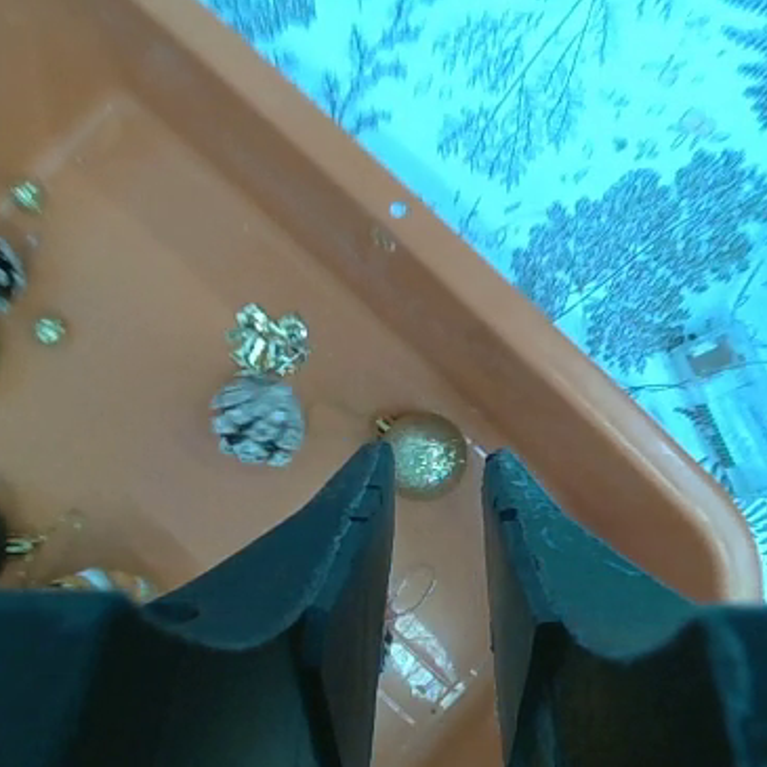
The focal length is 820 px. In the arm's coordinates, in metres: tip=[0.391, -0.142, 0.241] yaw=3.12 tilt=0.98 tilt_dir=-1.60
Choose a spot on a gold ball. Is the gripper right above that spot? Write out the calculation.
Gold ball: at (425, 454)
Going straight down, the gripper lands at: (431, 458)
Offset right in the picture ~ -0.003 m
Offset up in the picture ~ 0.002 m
Picture right, in the arm's axes = (cos(yaw), sin(yaw)) = (cos(3.12), sin(3.12)) = (-1.000, 0.022)
Picture up, in the arm's axes = (-sin(yaw), cos(yaw)) = (-0.022, -1.000)
Move = offset right * picture right + offset up * picture up = -0.003 * (-1.000, 0.022) + 0.002 * (-0.022, -1.000) = (0.003, -0.002) m
Target = tip + move = (0.391, -0.142) + (0.003, -0.002) = (0.394, -0.144) m
Distance to move = sqrt(0.003**2 + (-0.002)**2) = 0.004 m
Lined up (within 0.02 m)? 0.004 < 0.02, so yes
